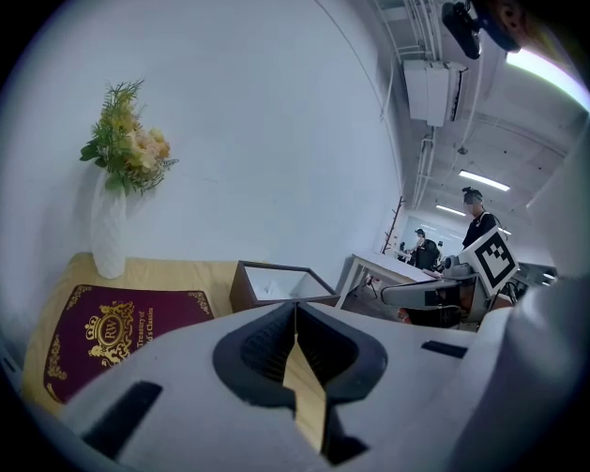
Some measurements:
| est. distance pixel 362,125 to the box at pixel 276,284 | 111.5 cm. |
